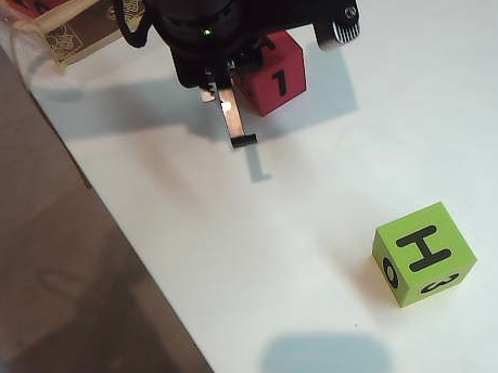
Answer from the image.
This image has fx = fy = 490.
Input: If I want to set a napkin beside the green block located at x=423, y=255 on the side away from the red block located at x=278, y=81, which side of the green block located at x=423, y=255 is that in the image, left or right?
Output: right
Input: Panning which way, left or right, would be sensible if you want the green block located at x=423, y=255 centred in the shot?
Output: right
